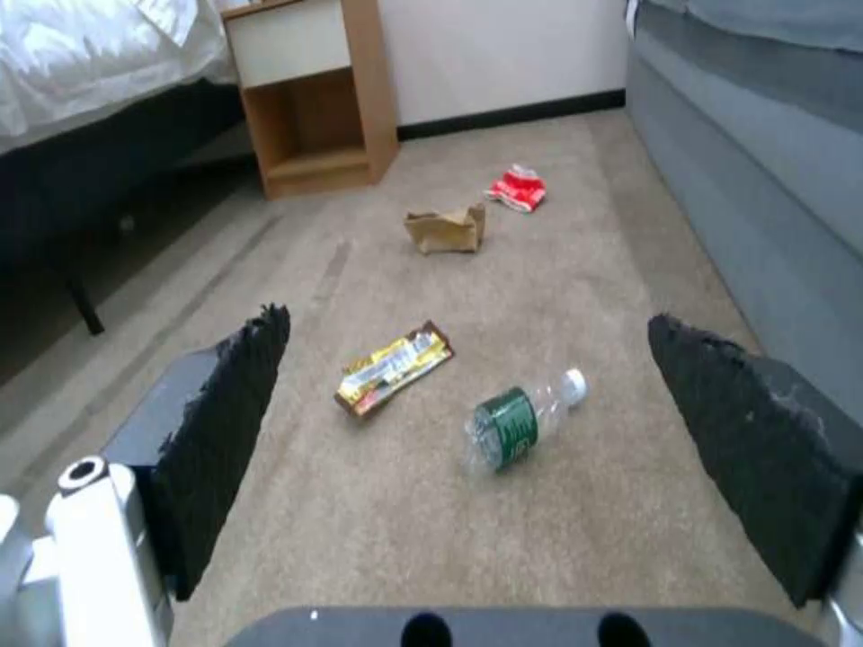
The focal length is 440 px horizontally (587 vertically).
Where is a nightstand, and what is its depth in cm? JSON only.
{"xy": [313, 70], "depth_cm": 131.9}
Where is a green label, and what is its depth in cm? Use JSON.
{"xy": [511, 410], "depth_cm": 51.3}
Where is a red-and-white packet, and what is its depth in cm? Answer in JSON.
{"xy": [520, 190], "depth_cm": 110.7}
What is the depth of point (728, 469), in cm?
9.4
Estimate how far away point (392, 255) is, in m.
1.028
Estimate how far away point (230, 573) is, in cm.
50.3
